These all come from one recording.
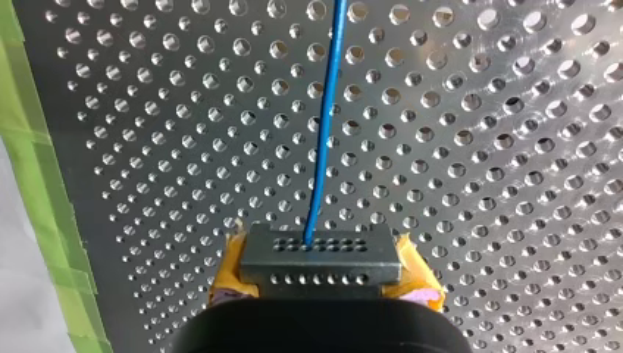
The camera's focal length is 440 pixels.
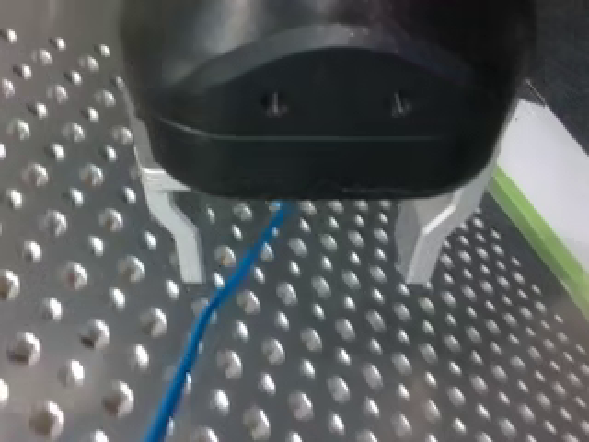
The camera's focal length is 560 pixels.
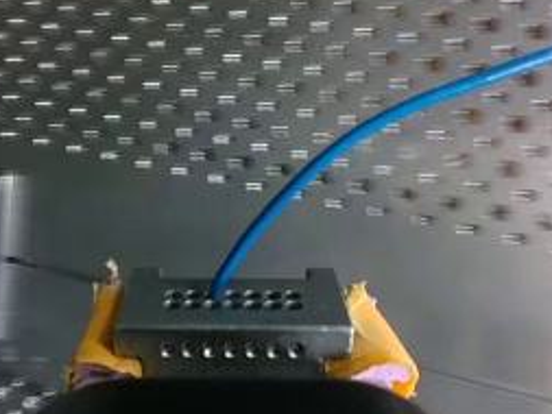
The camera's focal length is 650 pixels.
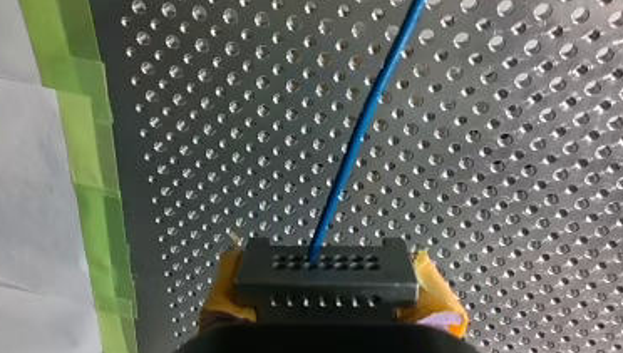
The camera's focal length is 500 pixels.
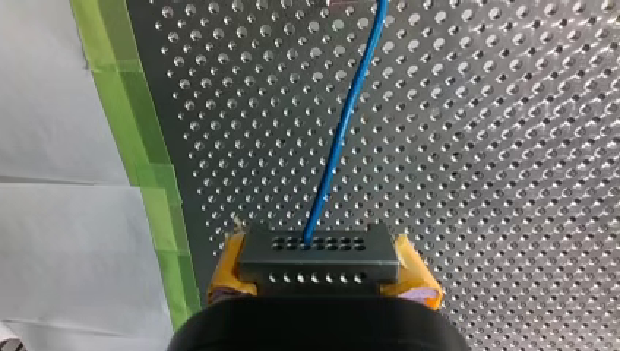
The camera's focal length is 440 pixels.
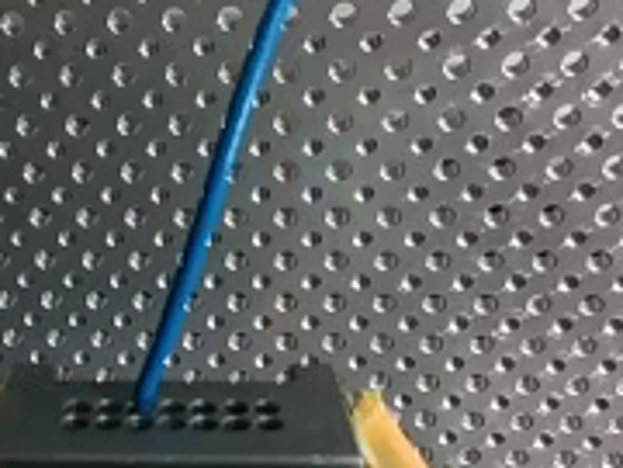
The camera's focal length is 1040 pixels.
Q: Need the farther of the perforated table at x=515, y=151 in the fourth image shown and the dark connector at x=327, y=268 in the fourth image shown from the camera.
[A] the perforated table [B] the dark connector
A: A
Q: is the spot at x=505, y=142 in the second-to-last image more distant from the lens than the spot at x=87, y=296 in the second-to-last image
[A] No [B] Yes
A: A
